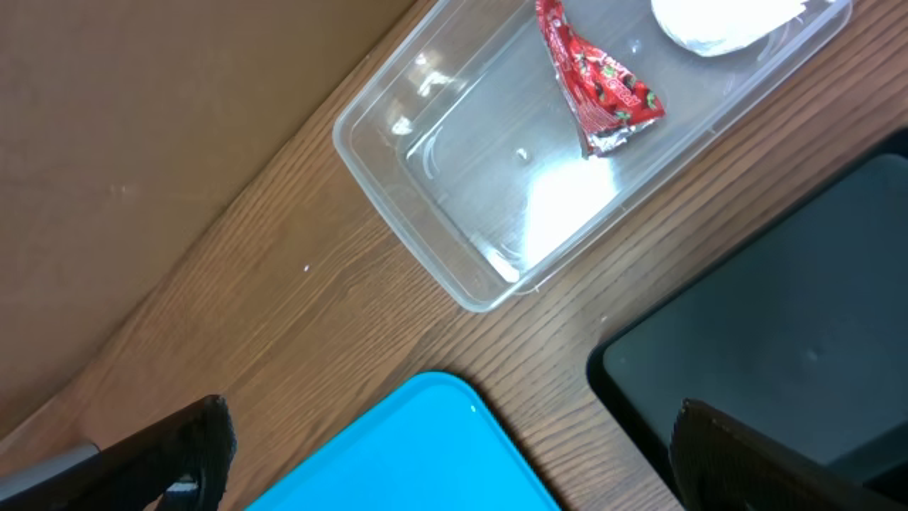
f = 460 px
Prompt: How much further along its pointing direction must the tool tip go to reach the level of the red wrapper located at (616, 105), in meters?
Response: Around 0.304 m.

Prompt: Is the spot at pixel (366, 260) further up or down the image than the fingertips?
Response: Up.

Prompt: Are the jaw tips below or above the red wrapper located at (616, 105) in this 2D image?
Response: Below.

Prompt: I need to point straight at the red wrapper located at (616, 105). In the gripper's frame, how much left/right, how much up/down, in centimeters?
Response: 12.8 cm to the right; 2.8 cm up.

